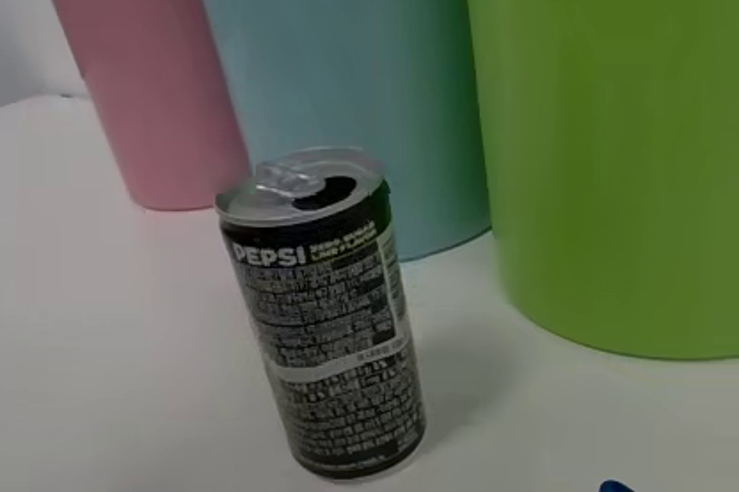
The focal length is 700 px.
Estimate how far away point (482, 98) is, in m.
0.278
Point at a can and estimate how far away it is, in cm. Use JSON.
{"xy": [315, 261], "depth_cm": 19.4}
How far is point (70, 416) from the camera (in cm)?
31.4
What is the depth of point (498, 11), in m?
0.241
